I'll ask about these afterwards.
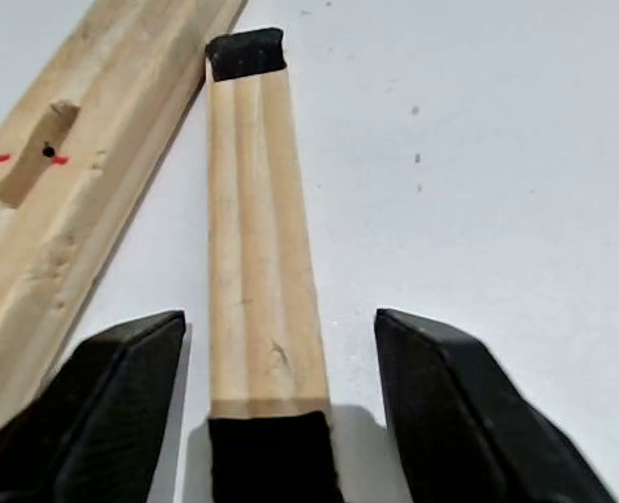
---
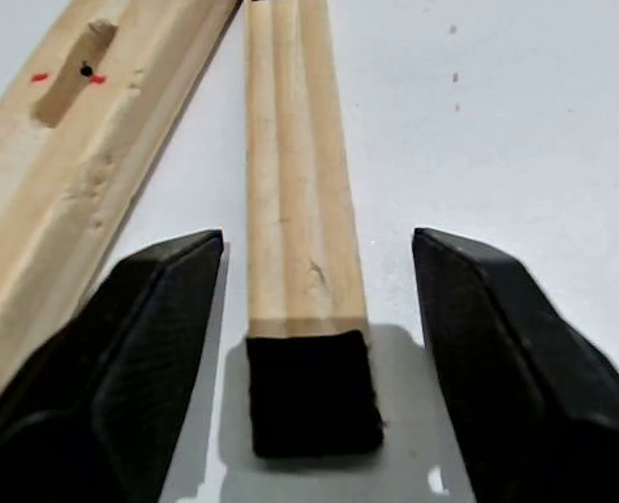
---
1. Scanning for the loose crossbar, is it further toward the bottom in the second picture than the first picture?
No.
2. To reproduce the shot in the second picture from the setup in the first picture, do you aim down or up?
Down.
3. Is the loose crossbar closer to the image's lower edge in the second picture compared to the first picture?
No.
